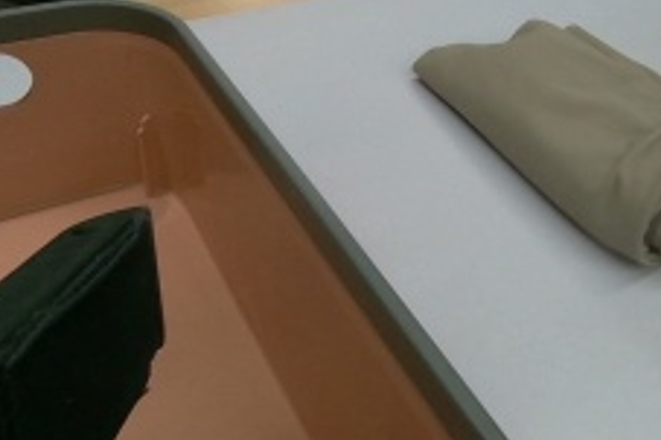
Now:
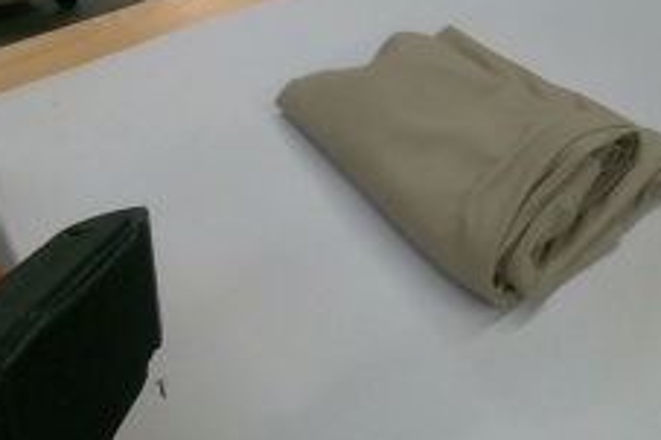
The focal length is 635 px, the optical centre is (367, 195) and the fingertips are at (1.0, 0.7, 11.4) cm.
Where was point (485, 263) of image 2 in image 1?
[640, 219]
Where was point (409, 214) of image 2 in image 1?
[557, 171]
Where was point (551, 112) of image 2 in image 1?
out of view
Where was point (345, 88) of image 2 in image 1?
[488, 59]
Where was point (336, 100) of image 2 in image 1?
[480, 67]
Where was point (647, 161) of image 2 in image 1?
out of view
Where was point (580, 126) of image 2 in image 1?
out of view
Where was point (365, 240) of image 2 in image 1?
[504, 195]
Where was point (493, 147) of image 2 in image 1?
[643, 120]
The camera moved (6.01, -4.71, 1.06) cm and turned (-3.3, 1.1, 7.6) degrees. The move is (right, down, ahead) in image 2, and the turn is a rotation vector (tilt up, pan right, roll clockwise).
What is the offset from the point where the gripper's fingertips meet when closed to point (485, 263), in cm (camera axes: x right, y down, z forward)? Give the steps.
Match in image 1: (640, 219)
Lens distortion: small
With the camera's turn undone = (640, 219) rotated by (3.3, -1.1, -7.6) degrees = (624, 147)
Shift in x = 624 - 485 = 139 px
Pixels from centre = 624 - 367 = 257 px
Depth = (focal length * move right - pixels from centre * move ahead) / shift = (635 * 6.01 - 257 * 1.06) / 139 = (3816.35 - 272.42) / 139 = 3543.93 / 139 = 25.5 cm
Right of the camera = (x - centre x) * depth / focal length = (485 - 367) * 25.5 / 635 = 4.7 cm
Down from the camera = (y - centre y) * depth / focal length = (263 - 195) * 25.5 / 635 = 2.7 cm
Offset = (right, down, depth) - fingertips = (4.7, 2.7, 25.5) - (1.0, 0.7, 11.4) = (3.7, 2.0, 14.1) cm
Would closing now pinch that exact spot? no
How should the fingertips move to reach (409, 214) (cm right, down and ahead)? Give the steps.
Match in image 1: (557, 171)
Lens distortion: small
With the camera's turn undone = (557, 171) rotated by (3.3, -1.1, -7.6) degrees = (537, 110)
Shift in x = 537 - 409 = 128 px
Pixels from centre = 537 - 367 = 170 px
Depth = (focal length * move right - pixels from centre * move ahead) / shift = (635 * 6.01 - 170 * 1.06) / 128 = (3816.35 - 180.2) / 128 = 3636.15 / 128 = 28.4 cm
Right of the camera = (x - centre x) * depth / focal length = (409 - 367) * 28.4 / 635 = 1.9 cm
Down from the camera = (y - centre y) * depth / focal length = (214 - 195) * 28.4 / 635 = 0.8 cm
Offset = (right, down, depth) - fingertips = (1.9, 0.8, 28.4) - (1.0, 0.7, 11.4) = (0.9, 0.1, 17.0) cm
Would closing now pinch that exact spot? no
